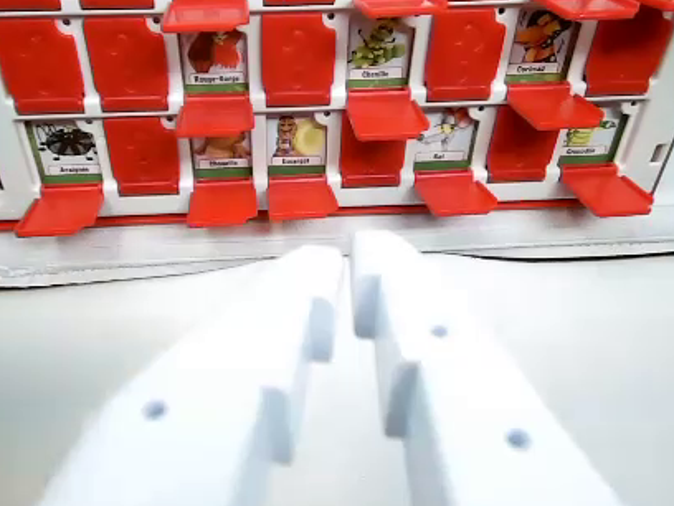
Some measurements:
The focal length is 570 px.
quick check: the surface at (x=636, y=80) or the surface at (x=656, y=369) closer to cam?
the surface at (x=636, y=80)
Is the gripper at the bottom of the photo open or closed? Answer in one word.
Closed
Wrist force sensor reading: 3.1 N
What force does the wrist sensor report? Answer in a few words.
3.1 N
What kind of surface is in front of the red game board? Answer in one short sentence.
It is a plain white surface.
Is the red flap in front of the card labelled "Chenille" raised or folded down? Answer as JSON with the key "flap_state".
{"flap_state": "folded down"}
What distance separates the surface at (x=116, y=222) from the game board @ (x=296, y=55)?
approx. 11.1 cm
